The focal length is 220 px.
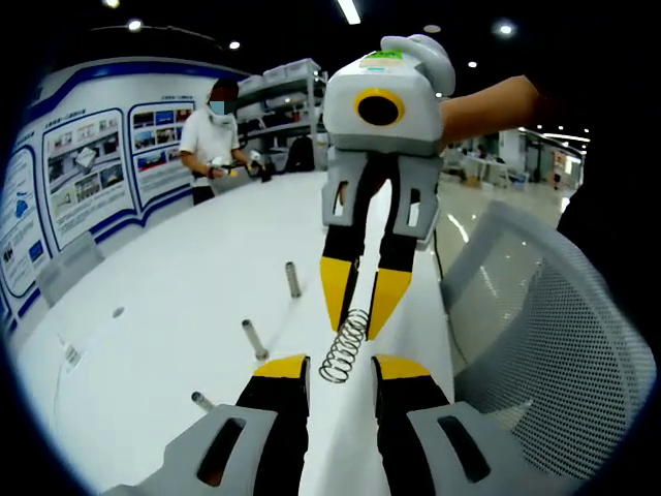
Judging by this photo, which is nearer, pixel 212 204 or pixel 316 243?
pixel 316 243

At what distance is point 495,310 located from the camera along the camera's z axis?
21.8 centimetres

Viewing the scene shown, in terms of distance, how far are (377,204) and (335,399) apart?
65.2 cm

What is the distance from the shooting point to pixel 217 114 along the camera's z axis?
1055mm

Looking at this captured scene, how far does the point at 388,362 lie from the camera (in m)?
0.094

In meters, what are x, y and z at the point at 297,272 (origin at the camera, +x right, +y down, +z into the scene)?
(-0.070, 0.034, 0.389)

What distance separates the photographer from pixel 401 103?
0.092m

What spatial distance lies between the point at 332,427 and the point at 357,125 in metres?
0.239

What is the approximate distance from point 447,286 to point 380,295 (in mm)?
250

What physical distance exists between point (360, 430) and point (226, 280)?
1.115 ft

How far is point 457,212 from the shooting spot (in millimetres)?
2772

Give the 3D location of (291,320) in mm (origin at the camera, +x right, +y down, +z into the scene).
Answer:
(-61, 91, 282)

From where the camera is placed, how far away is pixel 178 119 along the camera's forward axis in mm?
1634

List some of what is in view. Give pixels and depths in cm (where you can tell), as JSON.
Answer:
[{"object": "person", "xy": [212, 128], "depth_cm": 107.8}, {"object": "grey mesh chair", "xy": [537, 342]}]

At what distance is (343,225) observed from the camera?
13.9 cm

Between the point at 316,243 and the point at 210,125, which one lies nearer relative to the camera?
the point at 316,243

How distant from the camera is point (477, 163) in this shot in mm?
3985

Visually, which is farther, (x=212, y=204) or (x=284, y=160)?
(x=284, y=160)
